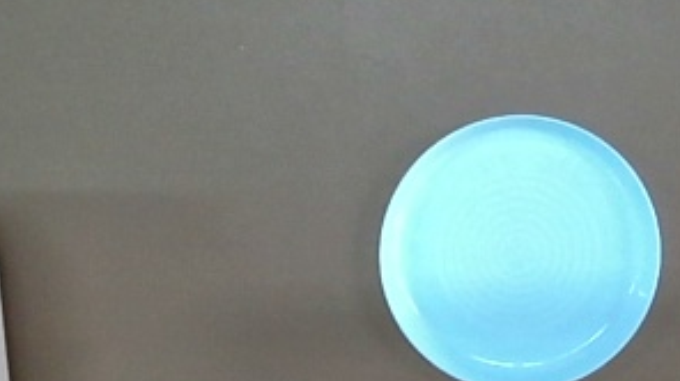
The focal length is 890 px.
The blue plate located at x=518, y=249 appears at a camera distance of 598 mm.
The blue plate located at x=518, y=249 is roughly 185 mm across.
